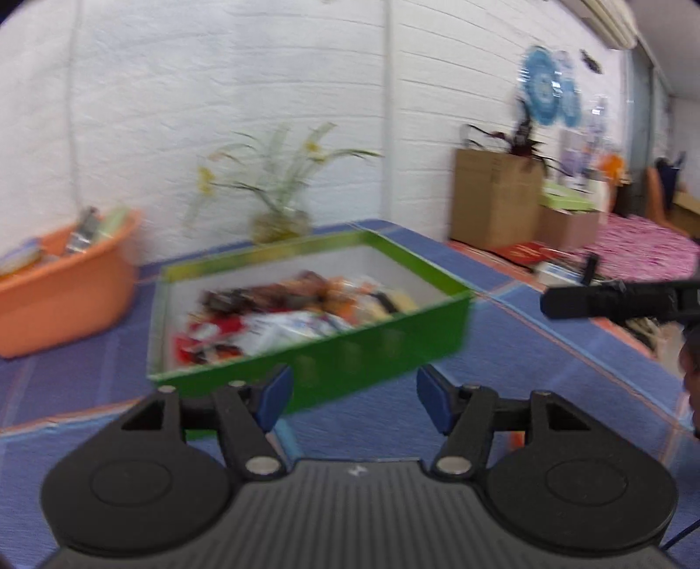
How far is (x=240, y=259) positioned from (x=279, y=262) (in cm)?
5.1

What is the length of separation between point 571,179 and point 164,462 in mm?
1564

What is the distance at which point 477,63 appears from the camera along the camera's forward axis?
2.319ft

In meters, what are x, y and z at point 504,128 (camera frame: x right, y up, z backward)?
(0.448, 0.507, -0.852)

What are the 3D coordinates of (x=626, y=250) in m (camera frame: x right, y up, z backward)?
(0.992, 0.153, -0.911)

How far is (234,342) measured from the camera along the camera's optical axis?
0.301 m

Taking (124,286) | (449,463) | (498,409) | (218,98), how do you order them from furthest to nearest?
(218,98) → (124,286) → (498,409) → (449,463)

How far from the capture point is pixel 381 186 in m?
0.742

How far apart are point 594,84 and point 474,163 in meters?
1.114

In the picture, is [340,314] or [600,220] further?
[600,220]

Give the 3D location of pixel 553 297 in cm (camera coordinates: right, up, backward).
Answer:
(10.8, -0.4, -15.9)

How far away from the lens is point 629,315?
0.399ft

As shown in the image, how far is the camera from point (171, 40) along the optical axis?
38.0 cm

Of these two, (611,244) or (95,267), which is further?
(611,244)

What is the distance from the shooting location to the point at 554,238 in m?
0.838

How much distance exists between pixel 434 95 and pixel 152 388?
825 millimetres

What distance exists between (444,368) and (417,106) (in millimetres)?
651

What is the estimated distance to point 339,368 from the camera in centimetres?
25.0

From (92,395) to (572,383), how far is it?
0.491m

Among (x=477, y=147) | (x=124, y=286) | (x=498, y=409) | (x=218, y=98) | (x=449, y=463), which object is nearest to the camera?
(x=449, y=463)

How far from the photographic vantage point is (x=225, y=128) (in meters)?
0.517

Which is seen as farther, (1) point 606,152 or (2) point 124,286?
(1) point 606,152

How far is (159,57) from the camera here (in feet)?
1.262
